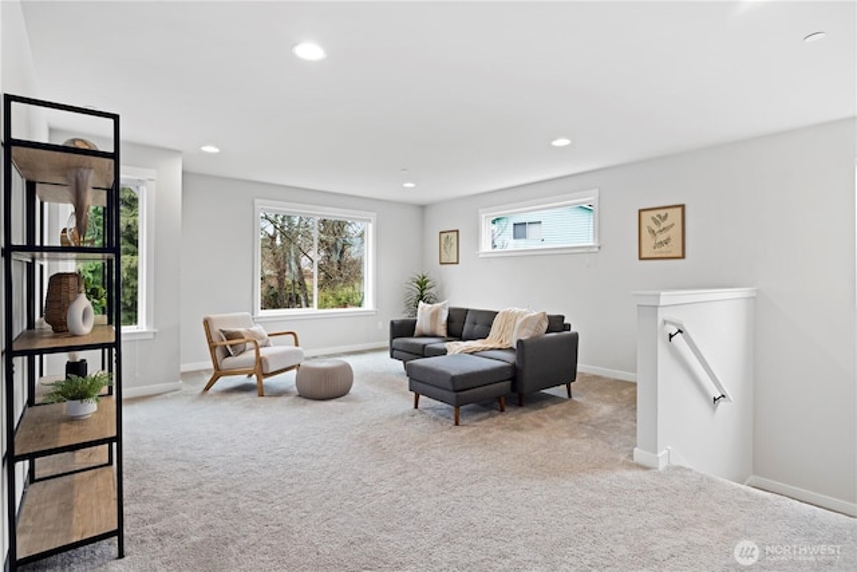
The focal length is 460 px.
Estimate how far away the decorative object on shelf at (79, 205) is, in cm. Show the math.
Endpoints: (80, 167), (79, 244)
Real size ≈ 34.5 cm
Apparent size = √((80 - 79)² + (244 - 167)²) = 77 px
Distance = focal length · real size / apparent size = 460 · 34.5 / 77 = 206.1 cm
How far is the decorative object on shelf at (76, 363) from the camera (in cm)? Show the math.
Endpoints: (75, 352), (75, 376)
Real size ≈ 12.6 cm
Apparent size = 376 - 352 = 24 px
Distance = focal length · real size / apparent size = 460 · 12.6 / 24 = 241.5 cm
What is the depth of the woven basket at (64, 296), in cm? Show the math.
Endpoints: (68, 272), (58, 333)
Real size ≈ 27.6 cm
Apparent size = √((68 - 58)² + (333 - 272)²) = 62 px
Distance = focal length · real size / apparent size = 460 · 27.6 / 62 = 204.8 cm
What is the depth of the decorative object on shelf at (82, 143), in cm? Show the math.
Endpoints: (63, 144), (97, 147)
Real size ≈ 14.9 cm
Apparent size = √((97 - 63)² + (147 - 144)²) = 34 px
Distance = focal length · real size / apparent size = 460 · 14.9 / 34 = 201.6 cm
